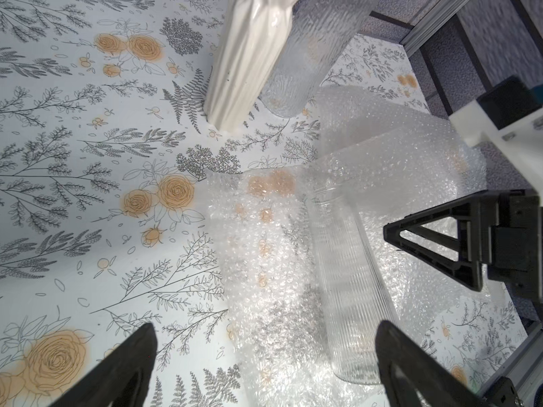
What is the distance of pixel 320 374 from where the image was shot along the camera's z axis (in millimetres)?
281

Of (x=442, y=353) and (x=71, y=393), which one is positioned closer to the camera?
(x=71, y=393)

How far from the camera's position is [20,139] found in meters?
0.213

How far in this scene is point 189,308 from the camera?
0.238 meters

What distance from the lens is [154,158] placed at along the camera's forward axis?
0.872 ft

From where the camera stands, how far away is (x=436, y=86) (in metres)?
0.654

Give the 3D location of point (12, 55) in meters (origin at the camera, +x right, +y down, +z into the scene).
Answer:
(-0.273, -0.146, 0.229)

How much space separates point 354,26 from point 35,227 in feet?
1.224

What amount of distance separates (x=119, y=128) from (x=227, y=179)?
135 mm

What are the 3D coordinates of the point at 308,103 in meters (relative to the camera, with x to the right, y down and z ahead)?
(0.065, -0.167, 0.411)

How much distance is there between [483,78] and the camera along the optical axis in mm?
570

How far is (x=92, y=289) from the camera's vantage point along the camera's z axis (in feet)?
0.679

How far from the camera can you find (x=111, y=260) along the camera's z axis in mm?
220

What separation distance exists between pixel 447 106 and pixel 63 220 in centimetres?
84.2

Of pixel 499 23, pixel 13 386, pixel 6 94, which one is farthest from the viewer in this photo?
pixel 499 23

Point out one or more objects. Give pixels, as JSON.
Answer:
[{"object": "vase", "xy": [349, 289]}]

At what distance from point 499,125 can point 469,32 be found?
62.2cm

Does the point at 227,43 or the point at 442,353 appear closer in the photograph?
the point at 227,43
